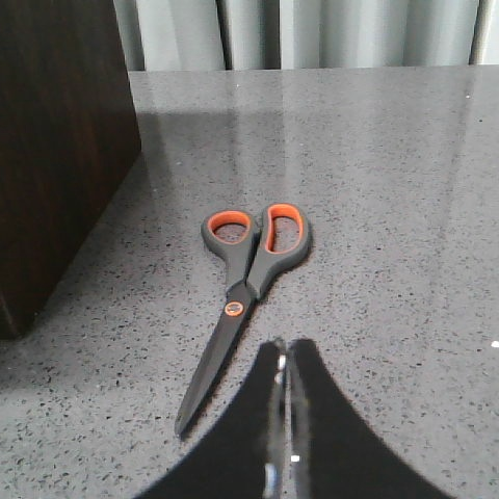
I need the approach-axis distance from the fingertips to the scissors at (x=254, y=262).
About 20 centimeters, forward only.

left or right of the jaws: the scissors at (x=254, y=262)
I'd say left.

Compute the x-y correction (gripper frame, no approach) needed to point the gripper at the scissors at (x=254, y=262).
It's 2 centimeters to the left and 6 centimeters down.

